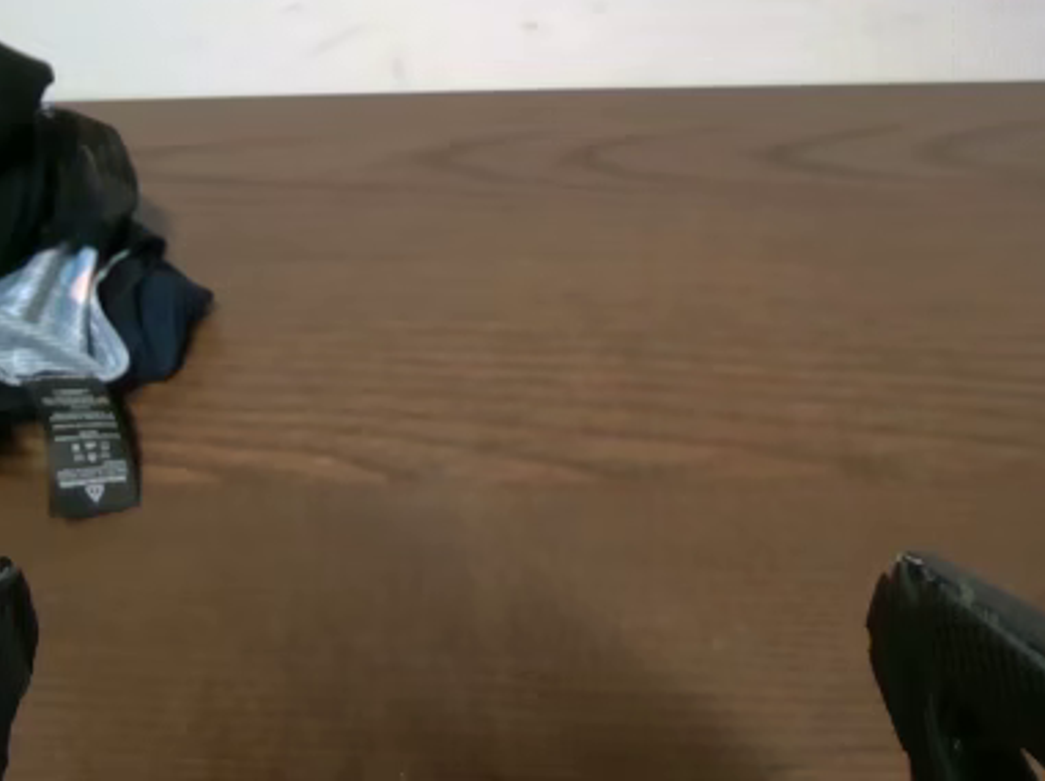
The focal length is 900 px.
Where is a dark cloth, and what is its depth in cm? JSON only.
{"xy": [154, 302], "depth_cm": 36.3}
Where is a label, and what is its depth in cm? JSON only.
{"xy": [94, 464], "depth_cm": 30.2}
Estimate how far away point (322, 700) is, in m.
0.249
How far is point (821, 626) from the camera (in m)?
0.264
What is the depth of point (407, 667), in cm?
25.7
